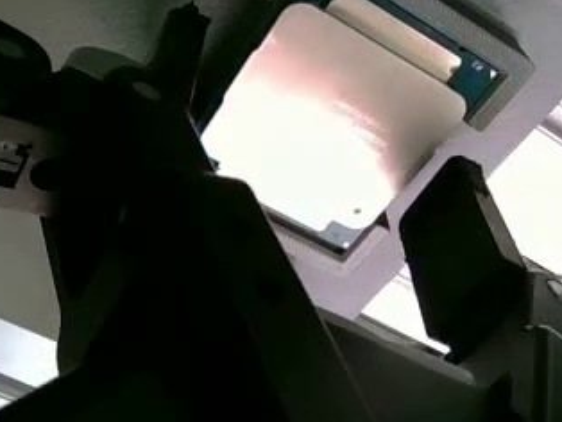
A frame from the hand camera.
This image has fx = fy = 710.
The image puts the cpu at column 355, row 129 at a depth of 142 mm.
From the lens, the point at column 305, row 143 is about 144 mm away.
Of the point at column 482, row 399 and the point at column 348, row 308, the one farther from the camera is the point at column 348, row 308.
Measured from the camera, the point at column 271, row 20 is 131 mm away.
Of the point at column 333, row 0 and the point at column 262, row 256, the one nearer the lens is the point at column 262, row 256.
The distance between the lens and the point at column 267, row 68 is 134 mm.
